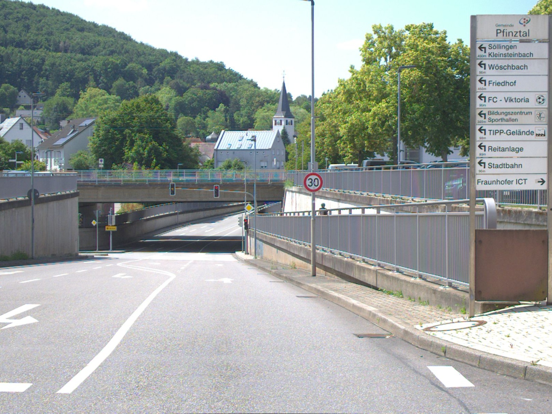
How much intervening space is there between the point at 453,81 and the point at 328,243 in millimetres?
12282

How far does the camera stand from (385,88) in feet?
203

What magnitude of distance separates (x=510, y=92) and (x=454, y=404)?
6.00 m

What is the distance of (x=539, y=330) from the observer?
13.2 meters

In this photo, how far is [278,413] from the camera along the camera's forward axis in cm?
879

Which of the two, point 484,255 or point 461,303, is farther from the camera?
point 461,303

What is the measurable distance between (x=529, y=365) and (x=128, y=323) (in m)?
7.04

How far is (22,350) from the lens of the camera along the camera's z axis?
1273 cm

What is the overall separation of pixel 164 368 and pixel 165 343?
7.17ft

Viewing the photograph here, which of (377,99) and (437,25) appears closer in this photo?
(437,25)

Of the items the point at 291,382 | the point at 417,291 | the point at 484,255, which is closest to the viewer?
the point at 291,382

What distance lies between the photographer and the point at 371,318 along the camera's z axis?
59.8 feet

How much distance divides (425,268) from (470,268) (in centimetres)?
366

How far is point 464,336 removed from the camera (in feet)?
43.5

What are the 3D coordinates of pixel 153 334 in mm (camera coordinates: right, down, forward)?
(-1539, 1589, 14763)

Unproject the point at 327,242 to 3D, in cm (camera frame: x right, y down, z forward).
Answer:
(168, 114, 3827)

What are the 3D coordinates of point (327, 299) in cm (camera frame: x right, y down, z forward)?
(104, 184, 2369)

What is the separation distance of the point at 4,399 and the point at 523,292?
7.47 metres

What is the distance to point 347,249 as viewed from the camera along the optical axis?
1282 inches

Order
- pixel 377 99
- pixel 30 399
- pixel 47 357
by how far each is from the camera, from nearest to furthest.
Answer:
pixel 30 399, pixel 47 357, pixel 377 99

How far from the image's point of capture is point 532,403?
9.49m

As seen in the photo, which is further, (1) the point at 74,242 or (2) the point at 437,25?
(1) the point at 74,242

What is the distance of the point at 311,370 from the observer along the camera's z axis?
11.5 metres
